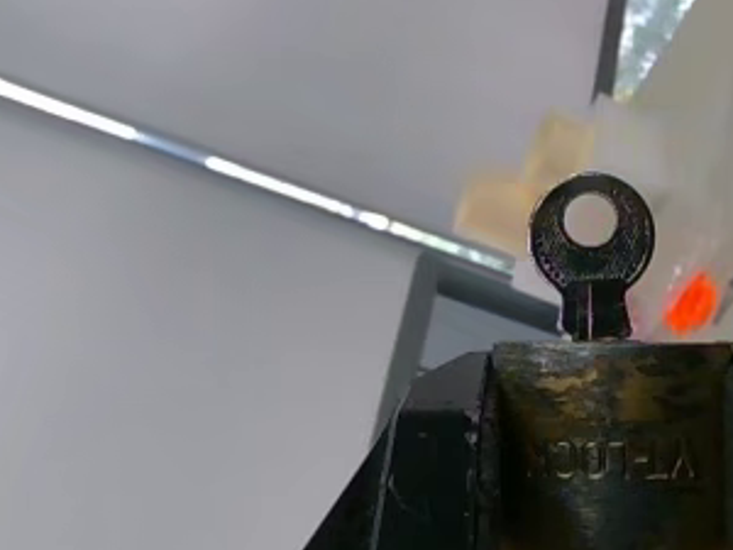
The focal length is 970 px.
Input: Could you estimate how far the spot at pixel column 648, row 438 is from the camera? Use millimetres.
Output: Somewhere near 91 mm.
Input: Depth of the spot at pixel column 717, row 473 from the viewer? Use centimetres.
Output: About 9.0 cm from the camera.
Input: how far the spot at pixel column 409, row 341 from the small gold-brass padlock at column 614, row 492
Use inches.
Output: 22.4 in or so.
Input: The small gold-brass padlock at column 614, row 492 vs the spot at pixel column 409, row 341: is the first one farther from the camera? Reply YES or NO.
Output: NO
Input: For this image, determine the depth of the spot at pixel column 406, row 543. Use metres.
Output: Depth: 0.066 m.
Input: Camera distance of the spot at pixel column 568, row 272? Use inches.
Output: Around 4.4 in.
